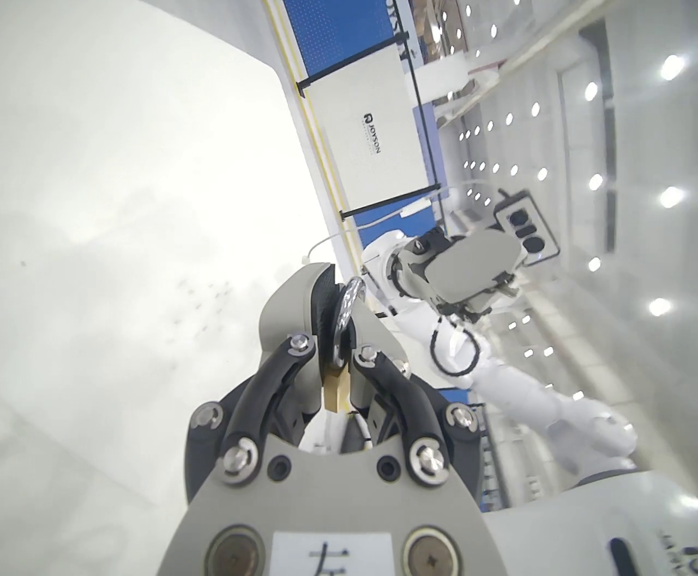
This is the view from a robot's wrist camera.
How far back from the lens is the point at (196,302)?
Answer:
~0.28 metres
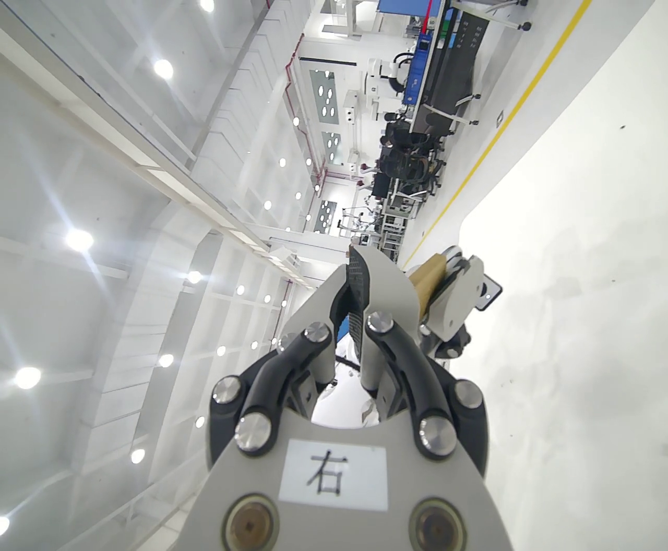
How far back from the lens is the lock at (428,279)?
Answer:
~0.16 metres
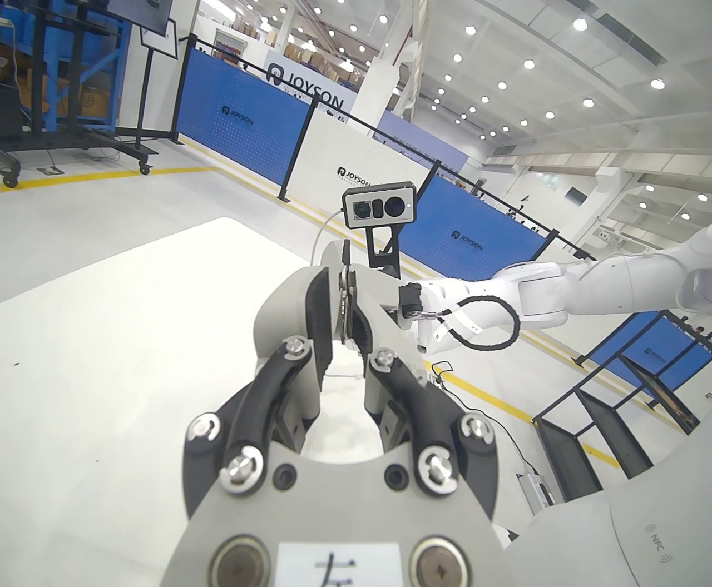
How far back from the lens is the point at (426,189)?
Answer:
~3.05 metres
